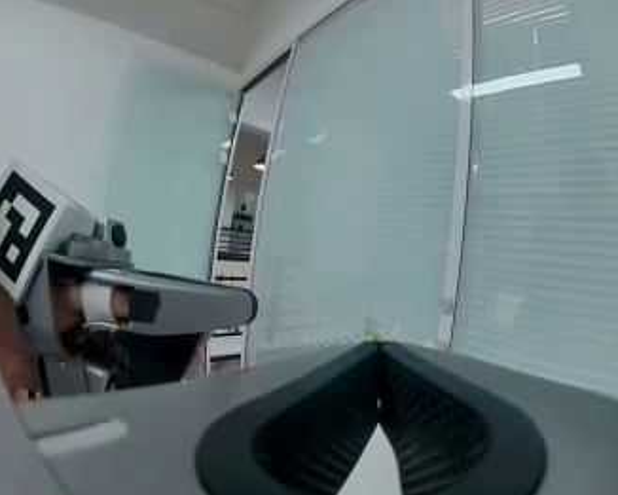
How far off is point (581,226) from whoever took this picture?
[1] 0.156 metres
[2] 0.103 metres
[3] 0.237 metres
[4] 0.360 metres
4

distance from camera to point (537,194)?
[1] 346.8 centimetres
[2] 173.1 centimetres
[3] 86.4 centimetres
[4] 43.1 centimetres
4

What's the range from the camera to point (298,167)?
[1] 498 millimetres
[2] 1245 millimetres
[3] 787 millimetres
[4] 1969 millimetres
2

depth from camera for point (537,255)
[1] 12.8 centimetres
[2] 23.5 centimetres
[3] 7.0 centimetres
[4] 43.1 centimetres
4

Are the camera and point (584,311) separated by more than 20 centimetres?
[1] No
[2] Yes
2

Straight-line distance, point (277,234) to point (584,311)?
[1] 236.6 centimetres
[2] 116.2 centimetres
2

